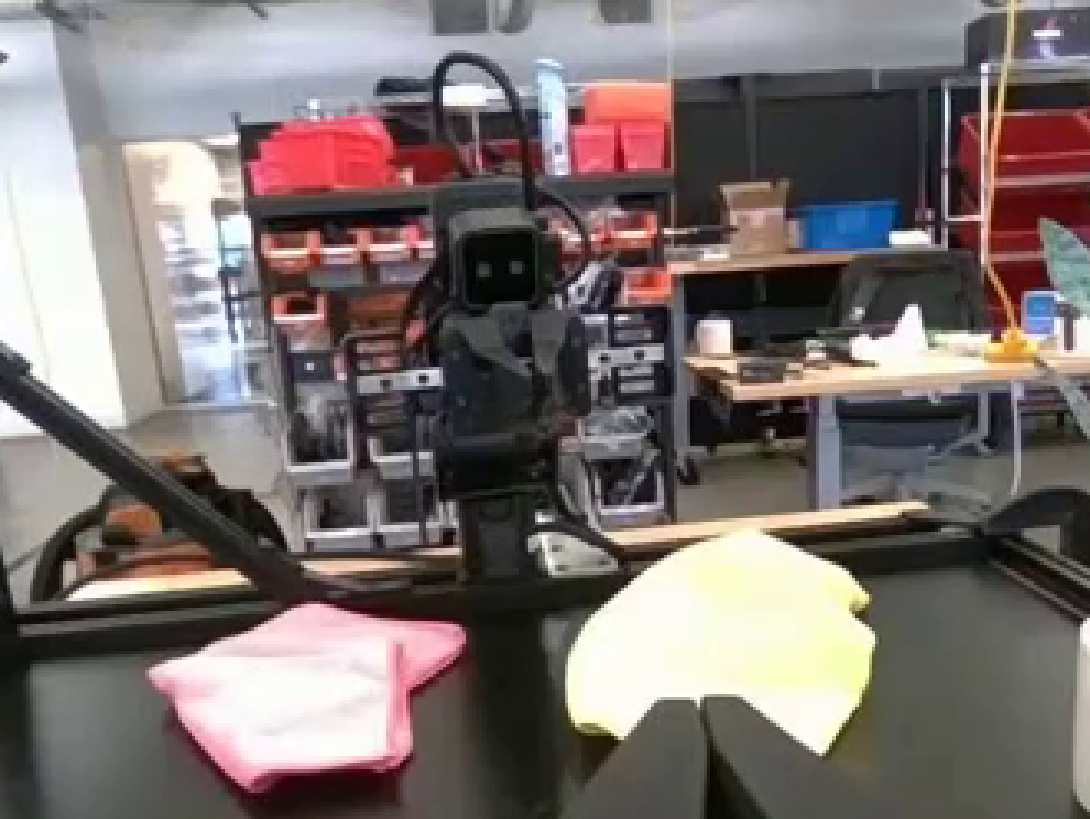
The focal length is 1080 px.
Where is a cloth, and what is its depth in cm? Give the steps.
Position in the image: (734, 622)
Edge pixels: (586, 626), (872, 649)
Size in pixels = √((872 − 586)² + (649 − 626)²) = 287 px
Real size ≈ 15.5 cm
Distance = focal length × real size ÷ size in pixels = 1080 × 15.5 ÷ 287 = 58.3 cm
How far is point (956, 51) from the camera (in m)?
4.236
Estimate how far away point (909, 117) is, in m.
3.841
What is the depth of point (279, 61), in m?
4.439
